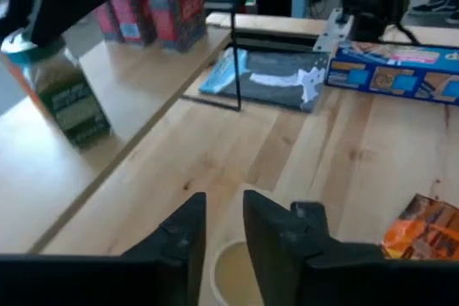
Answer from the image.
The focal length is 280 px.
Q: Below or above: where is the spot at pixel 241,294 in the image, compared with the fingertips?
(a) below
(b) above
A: a
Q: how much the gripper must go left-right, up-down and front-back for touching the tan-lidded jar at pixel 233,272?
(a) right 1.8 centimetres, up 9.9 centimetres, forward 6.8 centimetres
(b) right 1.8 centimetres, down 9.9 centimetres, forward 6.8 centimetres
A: b
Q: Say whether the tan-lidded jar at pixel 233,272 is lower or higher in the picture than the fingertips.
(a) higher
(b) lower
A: b
